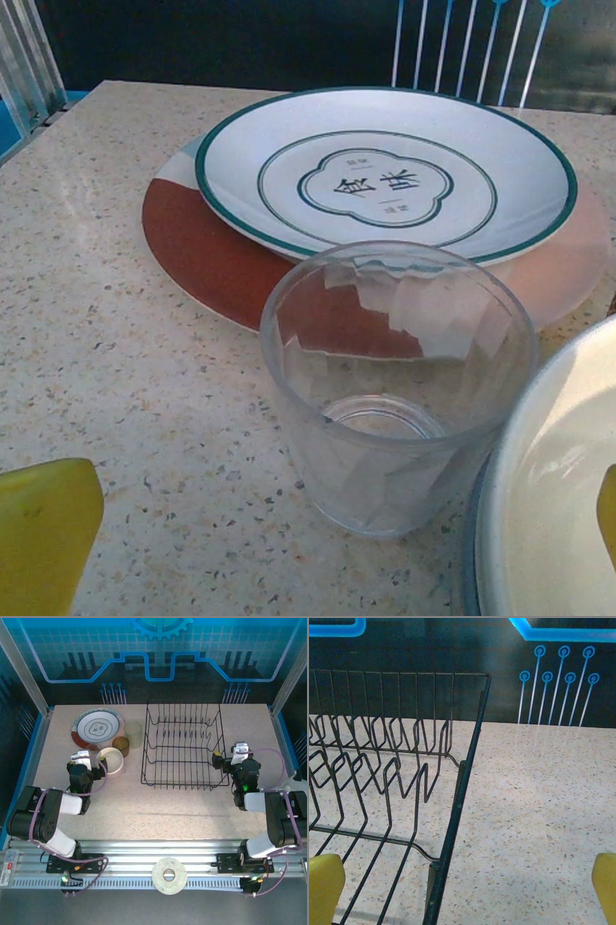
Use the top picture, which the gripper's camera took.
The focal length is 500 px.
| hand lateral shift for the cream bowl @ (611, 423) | 66 mm to the right |
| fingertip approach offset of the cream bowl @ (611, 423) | 31 mm |
